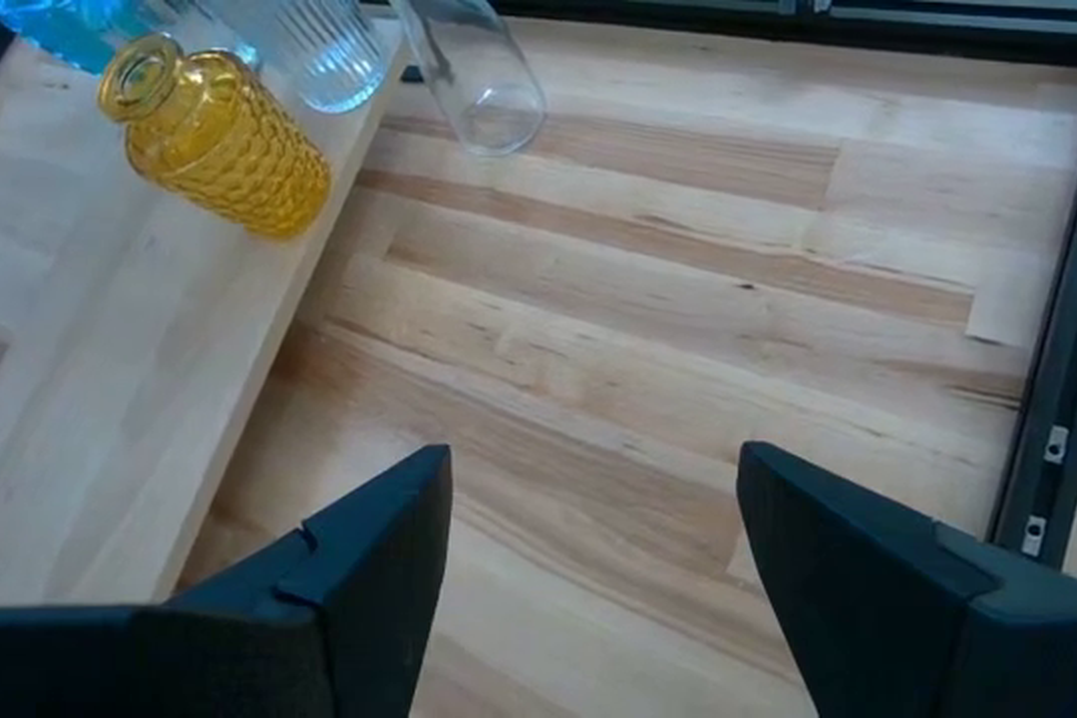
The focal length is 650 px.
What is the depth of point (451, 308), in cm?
37.0
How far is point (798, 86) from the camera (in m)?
0.345
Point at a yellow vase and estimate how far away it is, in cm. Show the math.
Position in the image: (218, 146)
Opposite edges: (186, 193), (248, 69)
Apparent size = √((248 - 186)² + (193 - 69)²) = 139 px
True size ≈ 6.6 cm
Depth = focal length · true size / apparent size = 650 · 6.6 / 139 = 30.9 cm
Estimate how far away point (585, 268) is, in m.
0.351
